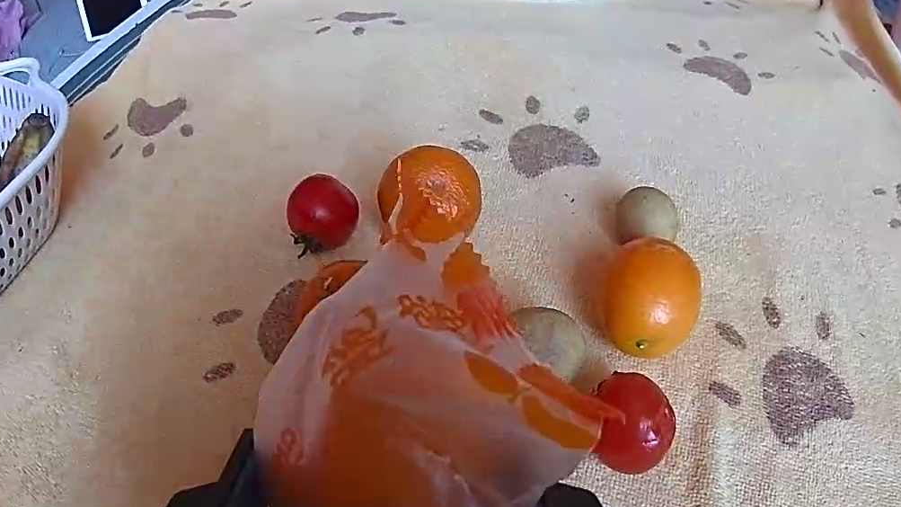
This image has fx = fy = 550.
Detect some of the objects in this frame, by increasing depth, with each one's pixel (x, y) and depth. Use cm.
- red tomato: [635, 444], 14.2 cm
- orange fruit: [652, 295], 16.1 cm
- small beige round fruit: [552, 337], 16.4 cm
- small beige round fruit: [643, 211], 19.4 cm
- orange fruit: [436, 191], 19.8 cm
- red tomato: [322, 213], 21.1 cm

